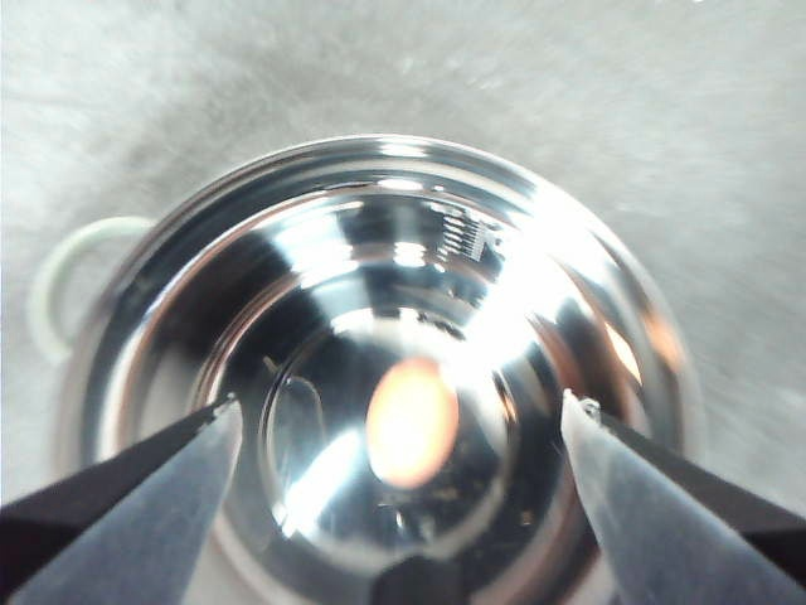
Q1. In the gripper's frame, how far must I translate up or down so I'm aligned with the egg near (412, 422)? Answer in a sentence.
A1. Go 0.082 m down.

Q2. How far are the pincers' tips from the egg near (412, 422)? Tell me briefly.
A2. About 0.145 m.

